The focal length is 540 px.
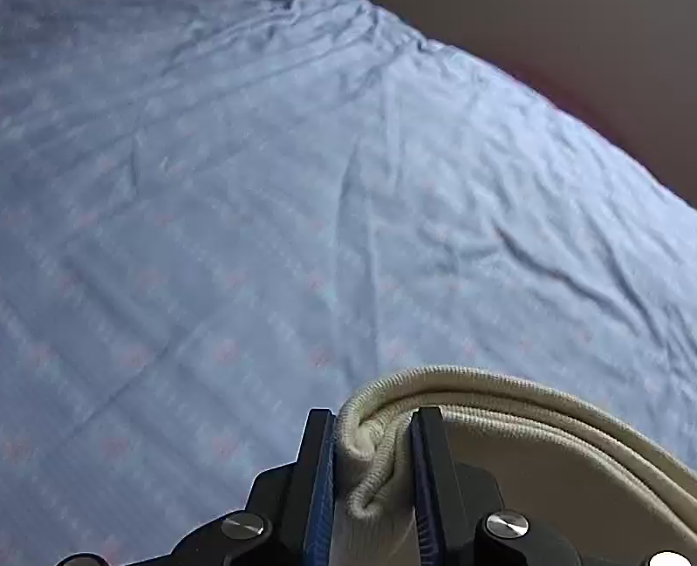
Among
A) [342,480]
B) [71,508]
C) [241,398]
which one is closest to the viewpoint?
[342,480]

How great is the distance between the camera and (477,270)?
0.48m

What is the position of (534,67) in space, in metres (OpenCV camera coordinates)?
(0.563, -0.663, 1.485)

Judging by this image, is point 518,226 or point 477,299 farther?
point 518,226

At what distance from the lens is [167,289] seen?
0.37 m

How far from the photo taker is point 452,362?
0.40m

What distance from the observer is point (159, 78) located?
0.55m

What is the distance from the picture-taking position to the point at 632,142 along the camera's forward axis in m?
1.41

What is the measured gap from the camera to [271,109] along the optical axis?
0.56 metres

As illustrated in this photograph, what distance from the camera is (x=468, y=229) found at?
0.52 m

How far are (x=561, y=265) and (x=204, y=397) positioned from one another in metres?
0.38

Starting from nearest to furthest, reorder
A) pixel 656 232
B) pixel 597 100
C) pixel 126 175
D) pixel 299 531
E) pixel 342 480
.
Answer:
pixel 299 531
pixel 342 480
pixel 126 175
pixel 656 232
pixel 597 100

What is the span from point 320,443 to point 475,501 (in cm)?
3.4

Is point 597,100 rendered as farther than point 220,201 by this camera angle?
Yes

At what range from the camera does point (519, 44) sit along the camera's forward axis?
58.13 inches

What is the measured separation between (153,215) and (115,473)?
0.21m

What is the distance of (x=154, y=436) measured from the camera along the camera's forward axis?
0.958 ft

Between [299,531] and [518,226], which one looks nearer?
[299,531]

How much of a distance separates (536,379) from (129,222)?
0.35 meters

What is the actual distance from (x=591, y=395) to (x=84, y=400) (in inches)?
15.31

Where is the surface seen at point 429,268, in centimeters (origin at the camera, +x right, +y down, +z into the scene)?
(7.0, -1.3, 46.3)

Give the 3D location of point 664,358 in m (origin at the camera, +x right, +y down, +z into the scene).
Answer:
(0.322, 0.076, 0.478)

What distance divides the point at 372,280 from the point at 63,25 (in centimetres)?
55.8
